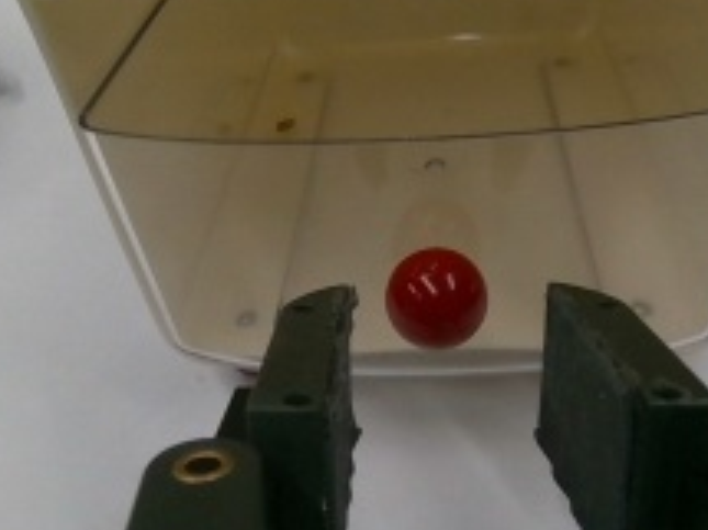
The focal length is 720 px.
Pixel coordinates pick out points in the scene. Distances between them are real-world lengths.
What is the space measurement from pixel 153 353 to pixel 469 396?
0.088 m

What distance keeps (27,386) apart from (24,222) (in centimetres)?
8.0

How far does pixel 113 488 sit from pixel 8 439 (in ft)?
0.114

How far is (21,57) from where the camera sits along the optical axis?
1.176 ft

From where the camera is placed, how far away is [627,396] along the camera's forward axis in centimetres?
7.2

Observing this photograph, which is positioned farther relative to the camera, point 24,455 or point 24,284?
point 24,284

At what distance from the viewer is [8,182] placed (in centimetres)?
27.4

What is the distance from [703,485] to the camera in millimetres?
70

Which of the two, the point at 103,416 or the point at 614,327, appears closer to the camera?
the point at 614,327

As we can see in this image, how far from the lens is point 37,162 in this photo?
283 mm

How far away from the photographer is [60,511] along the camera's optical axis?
16.5 cm

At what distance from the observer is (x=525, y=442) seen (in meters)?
0.165

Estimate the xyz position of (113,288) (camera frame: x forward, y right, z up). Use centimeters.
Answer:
(22.3, -7.3, -0.7)

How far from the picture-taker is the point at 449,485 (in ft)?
0.522

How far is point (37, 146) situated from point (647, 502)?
0.918ft

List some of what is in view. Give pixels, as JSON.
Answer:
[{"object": "smooth translucent plastic drawer", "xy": [433, 212]}]

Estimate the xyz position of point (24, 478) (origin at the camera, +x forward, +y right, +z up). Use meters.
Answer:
(0.173, -0.079, -0.051)

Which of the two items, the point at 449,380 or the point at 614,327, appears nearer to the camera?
the point at 614,327
